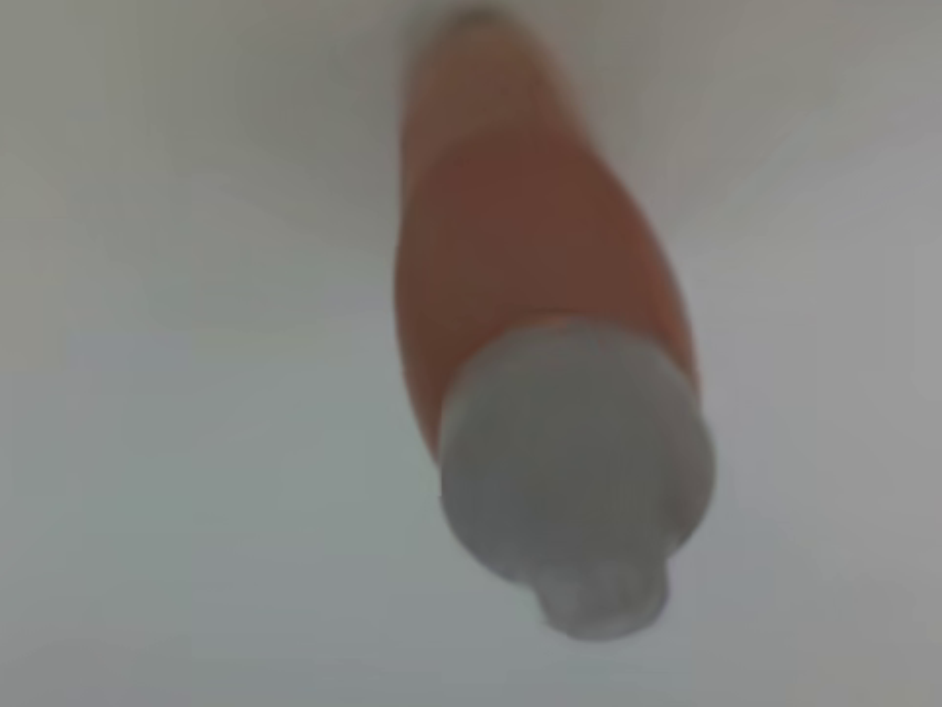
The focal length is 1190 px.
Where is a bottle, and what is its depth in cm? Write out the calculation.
Location: (544, 329)
Edges: (403, 360), (676, 292)
Apparent size = √((676 − 403)² + (360 − 292)²) = 281 px
Actual size ≈ 3.3 cm
Depth = focal length × actual size ÷ apparent size = 1190 × 3.3 ÷ 281 = 14.0 cm
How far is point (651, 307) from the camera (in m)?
0.130
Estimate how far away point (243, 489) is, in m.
0.254
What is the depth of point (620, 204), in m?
0.145
